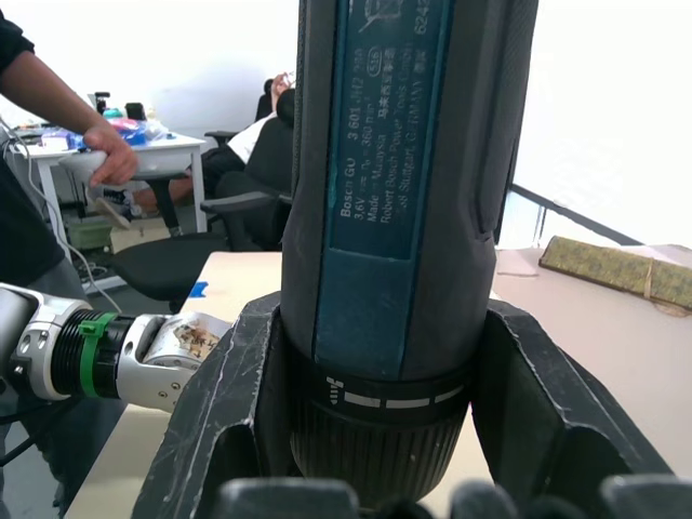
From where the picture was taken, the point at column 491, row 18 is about 0.056 m away.
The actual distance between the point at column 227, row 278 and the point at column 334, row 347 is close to 0.529 m.
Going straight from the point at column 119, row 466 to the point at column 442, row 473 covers 0.283 m.
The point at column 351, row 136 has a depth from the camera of 0.061 m.
